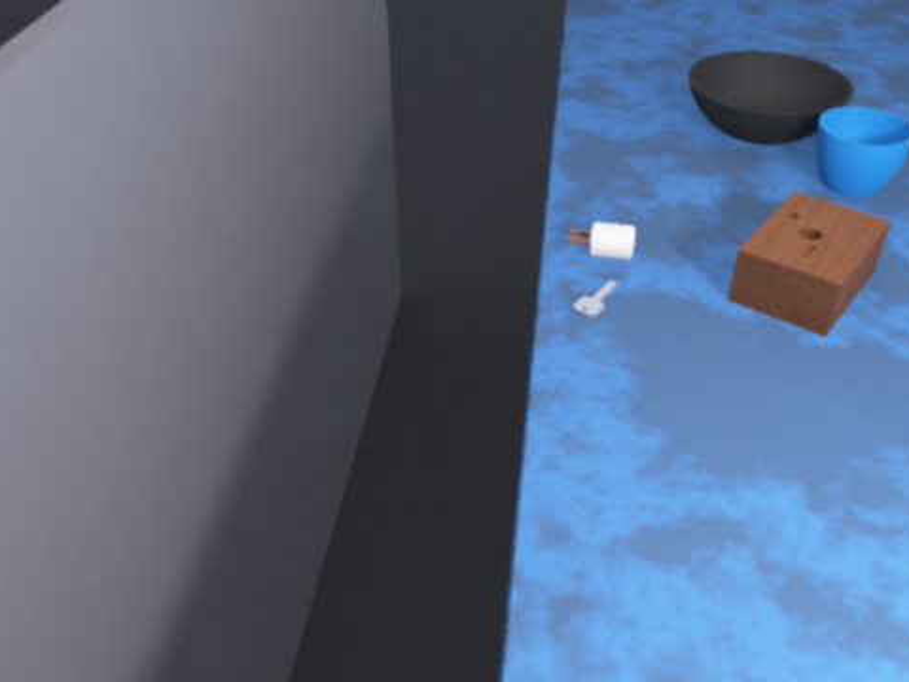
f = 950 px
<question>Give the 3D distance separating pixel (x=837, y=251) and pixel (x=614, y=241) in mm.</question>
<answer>170</answer>
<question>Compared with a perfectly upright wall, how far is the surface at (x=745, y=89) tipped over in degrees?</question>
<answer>44</answer>
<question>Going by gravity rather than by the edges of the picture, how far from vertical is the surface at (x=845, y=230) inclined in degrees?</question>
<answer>90</answer>
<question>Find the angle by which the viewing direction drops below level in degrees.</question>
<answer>38</answer>
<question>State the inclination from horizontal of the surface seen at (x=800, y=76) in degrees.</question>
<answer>63</answer>
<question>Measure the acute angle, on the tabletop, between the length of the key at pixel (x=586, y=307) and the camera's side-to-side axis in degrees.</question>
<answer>53</answer>
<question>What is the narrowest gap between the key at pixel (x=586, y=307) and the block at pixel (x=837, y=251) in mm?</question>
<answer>87</answer>
